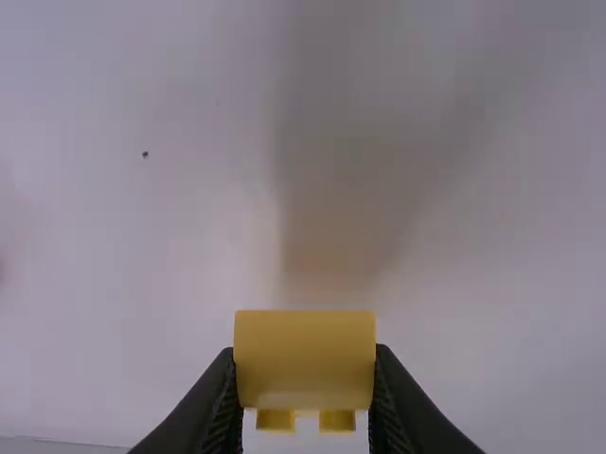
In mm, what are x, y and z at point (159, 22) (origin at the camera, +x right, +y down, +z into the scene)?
(-28, -41, 71)

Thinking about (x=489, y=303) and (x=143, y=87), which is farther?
(x=489, y=303)

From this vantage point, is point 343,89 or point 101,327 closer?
point 343,89

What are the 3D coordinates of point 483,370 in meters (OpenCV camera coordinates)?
(0.080, 0.062, 0.165)

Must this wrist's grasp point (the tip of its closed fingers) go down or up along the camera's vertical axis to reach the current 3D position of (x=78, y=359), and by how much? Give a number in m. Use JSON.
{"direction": "down", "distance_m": 0.030}

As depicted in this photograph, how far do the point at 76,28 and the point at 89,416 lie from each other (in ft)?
0.853

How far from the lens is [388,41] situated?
0.234 ft

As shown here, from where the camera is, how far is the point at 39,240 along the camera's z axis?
0.121 meters

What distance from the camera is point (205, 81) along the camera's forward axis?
79mm

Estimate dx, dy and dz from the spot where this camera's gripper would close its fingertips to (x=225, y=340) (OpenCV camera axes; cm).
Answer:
(-3.5, 1.2, 6.6)

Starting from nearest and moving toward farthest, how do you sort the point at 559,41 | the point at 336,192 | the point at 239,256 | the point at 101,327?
the point at 559,41
the point at 336,192
the point at 239,256
the point at 101,327

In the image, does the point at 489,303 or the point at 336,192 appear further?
the point at 489,303

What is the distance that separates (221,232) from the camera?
0.369ft

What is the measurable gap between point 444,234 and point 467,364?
0.283 ft

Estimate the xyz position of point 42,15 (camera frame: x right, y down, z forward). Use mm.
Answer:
(-51, -42, 72)

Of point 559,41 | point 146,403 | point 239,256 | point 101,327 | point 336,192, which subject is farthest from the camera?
point 146,403

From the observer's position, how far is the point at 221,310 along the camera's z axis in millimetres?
144

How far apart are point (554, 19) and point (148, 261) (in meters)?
0.124

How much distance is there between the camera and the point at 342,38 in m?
0.071

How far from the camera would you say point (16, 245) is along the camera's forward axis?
123 mm

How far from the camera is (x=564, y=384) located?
0.559 feet

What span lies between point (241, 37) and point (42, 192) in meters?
0.076

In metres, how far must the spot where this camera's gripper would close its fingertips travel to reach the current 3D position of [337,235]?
0.038

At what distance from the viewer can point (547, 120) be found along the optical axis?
0.080 meters

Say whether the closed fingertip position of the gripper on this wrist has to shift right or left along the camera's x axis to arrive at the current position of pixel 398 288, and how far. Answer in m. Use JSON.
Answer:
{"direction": "right", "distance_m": 0.031}

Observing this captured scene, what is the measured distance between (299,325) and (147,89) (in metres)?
0.062
